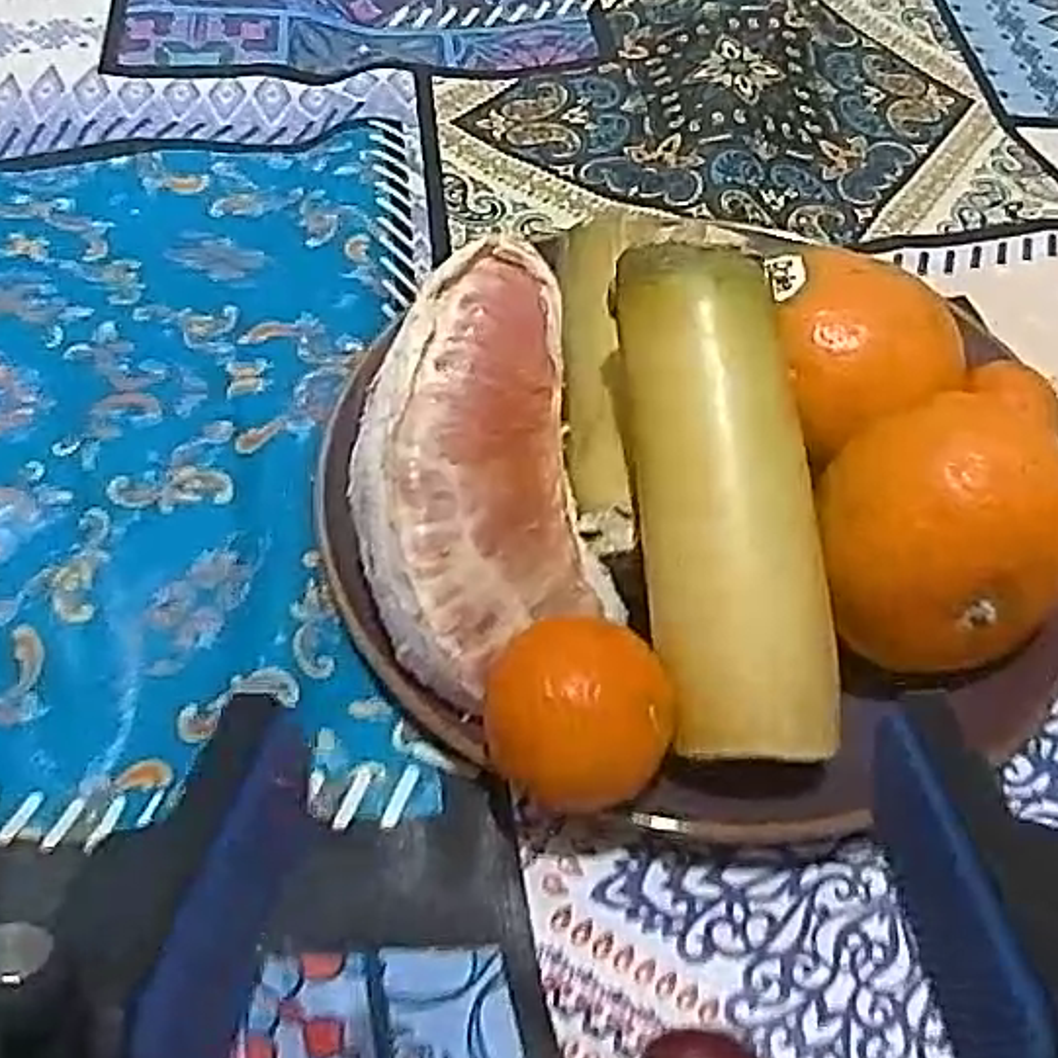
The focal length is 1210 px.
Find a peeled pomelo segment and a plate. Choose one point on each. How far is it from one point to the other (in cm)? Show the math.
Peeled pomelo segment: pixel (456, 487), depth ≈ 24.0 cm
Plate: pixel (716, 806), depth ≈ 23.2 cm
Offset across the image ≈ 8.3 cm
Depth offset = 24.0 − 23.2 = 0.8 cm
Straight-line distance = √(offset across the image² + depth offset²) = √(8.3² + 0.8²) = 8.3 cm
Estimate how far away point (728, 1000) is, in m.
0.22
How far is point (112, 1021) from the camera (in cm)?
6.8
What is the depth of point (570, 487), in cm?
26.8
